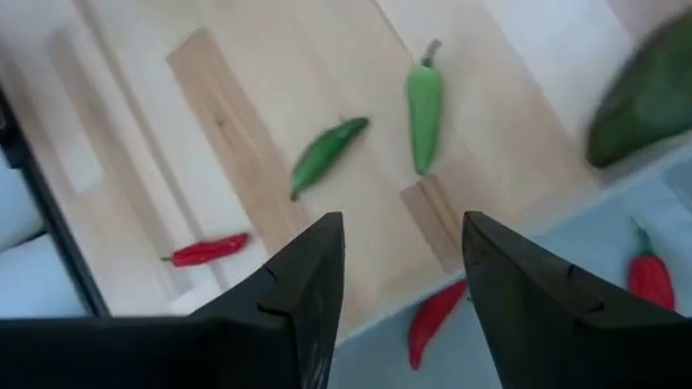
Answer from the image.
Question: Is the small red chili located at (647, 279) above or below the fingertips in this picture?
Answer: Below

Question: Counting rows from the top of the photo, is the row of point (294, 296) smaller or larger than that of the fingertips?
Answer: Larger

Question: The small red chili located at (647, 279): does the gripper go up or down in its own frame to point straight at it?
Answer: Down

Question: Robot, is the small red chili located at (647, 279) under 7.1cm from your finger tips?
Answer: No

